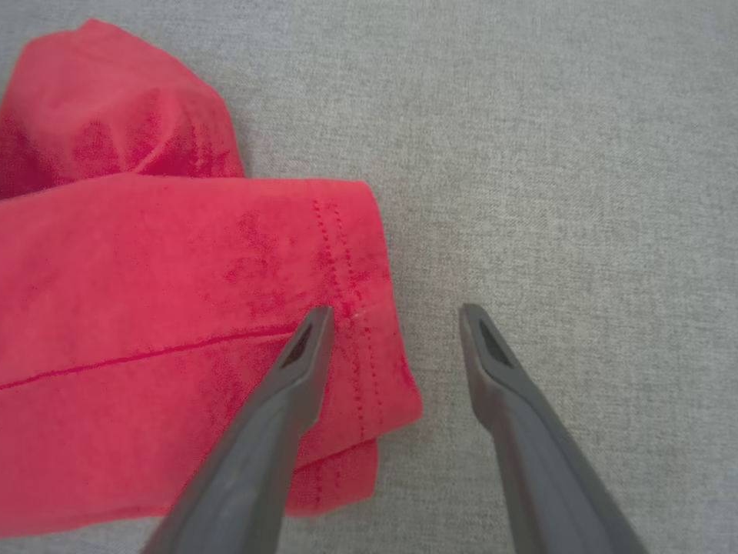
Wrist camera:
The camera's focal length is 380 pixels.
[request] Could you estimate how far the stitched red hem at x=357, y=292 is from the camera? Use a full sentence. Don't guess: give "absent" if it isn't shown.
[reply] In this image, the depth of the stitched red hem at x=357, y=292 is roughly 0.117 m.
